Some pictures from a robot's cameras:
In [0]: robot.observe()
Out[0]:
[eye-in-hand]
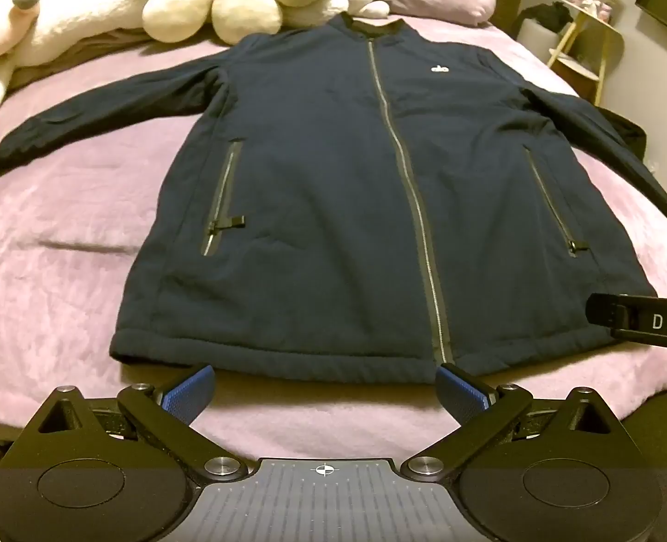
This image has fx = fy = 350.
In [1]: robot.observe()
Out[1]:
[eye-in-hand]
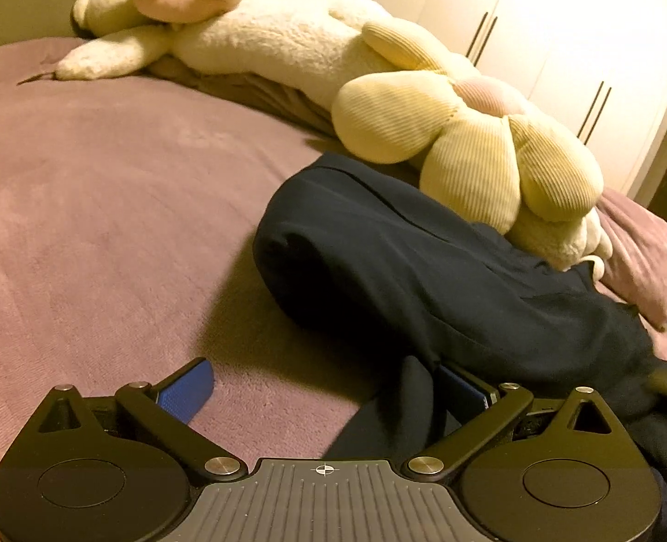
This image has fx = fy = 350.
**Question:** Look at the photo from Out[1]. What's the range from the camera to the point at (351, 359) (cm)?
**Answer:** 17.6 centimetres.

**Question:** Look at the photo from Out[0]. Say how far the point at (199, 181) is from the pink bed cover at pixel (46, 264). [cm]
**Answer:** 19.2 centimetres.

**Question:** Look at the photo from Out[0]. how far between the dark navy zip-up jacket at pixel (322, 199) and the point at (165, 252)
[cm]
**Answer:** 15.6 centimetres.

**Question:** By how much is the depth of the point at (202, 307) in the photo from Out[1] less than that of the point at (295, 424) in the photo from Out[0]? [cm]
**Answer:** 5.6 centimetres.

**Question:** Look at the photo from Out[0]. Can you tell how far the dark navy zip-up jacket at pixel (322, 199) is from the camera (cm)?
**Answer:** 33.0 centimetres.

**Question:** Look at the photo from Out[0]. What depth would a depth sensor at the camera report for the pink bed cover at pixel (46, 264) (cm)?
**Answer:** 26.5 centimetres.

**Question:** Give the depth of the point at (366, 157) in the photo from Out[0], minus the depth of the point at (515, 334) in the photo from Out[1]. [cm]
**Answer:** 21.2 centimetres.

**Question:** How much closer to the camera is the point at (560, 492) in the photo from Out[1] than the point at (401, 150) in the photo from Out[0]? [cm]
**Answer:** 33.1 centimetres.

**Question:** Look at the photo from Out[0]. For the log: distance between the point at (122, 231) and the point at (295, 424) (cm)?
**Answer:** 24.5 centimetres.

